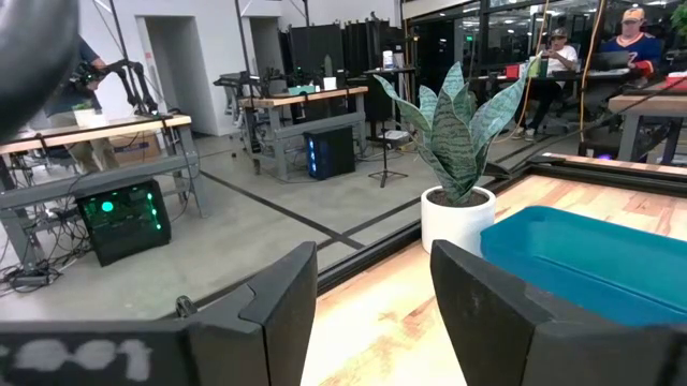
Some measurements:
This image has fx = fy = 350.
### Is the white pot at (454,224) closest to the left or right edge of the photo?
right

### In the camera image, with column numbers increasing rightward, does the green plant at (458,128) have a larger or smaller column number than the gripper?
larger

### Camera's-eye view: which sideways move, right or left, would risk hitting the green plant at (458,128)?
right

